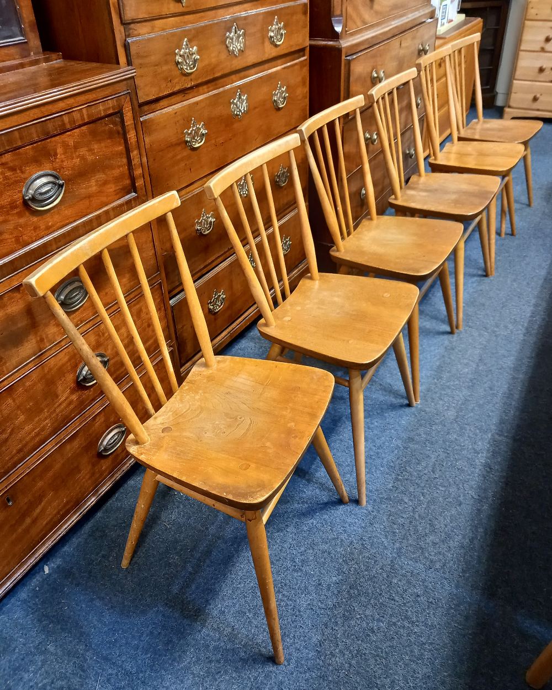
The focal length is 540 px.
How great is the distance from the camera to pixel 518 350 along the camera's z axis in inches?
82.4

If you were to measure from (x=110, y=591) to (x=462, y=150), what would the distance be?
2.29 metres

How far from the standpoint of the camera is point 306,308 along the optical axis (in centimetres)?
155

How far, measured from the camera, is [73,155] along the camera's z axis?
3.68ft

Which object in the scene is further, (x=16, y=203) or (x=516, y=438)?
(x=516, y=438)

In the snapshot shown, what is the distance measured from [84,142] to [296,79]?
1.03 m

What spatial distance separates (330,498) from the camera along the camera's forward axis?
61.4 inches

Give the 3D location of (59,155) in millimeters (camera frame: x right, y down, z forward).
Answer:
(-440, -385, 1095)

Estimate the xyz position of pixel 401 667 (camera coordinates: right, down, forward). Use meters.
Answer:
(0.28, 0.71, 1.18)

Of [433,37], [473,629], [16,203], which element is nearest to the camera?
[16,203]

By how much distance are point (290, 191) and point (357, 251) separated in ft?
1.59

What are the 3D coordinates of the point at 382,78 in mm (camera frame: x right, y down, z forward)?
(439, -1102, 2225)

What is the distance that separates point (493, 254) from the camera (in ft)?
8.37

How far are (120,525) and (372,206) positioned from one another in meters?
1.36

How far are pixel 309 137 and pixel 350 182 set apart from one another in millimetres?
249

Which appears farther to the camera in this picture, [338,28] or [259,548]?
[338,28]

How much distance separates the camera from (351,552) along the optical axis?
1.42m

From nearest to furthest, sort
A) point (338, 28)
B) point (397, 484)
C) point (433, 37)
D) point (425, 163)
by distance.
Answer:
1. point (397, 484)
2. point (338, 28)
3. point (433, 37)
4. point (425, 163)

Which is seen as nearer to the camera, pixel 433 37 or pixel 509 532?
pixel 509 532

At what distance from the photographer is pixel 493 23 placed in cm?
435

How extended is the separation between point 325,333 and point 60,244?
68 cm

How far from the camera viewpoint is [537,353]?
6.81ft

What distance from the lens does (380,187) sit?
103 inches
